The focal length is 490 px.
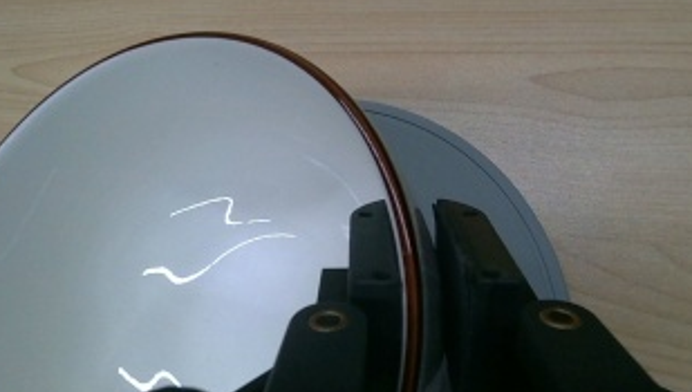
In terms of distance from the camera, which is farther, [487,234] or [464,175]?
[464,175]

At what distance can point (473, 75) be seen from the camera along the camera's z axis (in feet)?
0.54

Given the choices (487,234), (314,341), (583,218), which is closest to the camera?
(314,341)

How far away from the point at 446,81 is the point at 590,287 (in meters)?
0.08

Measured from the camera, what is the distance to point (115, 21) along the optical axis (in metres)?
0.21

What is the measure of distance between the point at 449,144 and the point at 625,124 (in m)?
0.06

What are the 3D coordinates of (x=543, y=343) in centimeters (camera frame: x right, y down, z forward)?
(2.6, 2.0, 6.3)

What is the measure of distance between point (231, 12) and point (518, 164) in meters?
0.13

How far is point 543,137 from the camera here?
0.15 meters

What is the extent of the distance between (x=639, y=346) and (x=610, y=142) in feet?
0.20

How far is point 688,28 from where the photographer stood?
151 mm

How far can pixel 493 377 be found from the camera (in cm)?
7.4

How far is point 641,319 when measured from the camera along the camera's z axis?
5.12 inches

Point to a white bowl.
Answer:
(157, 263)

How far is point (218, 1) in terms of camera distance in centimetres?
20.4

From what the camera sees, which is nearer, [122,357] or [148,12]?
[122,357]

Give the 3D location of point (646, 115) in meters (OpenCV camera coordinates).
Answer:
(0.094, -0.025, 0.146)

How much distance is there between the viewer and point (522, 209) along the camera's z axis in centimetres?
14.3
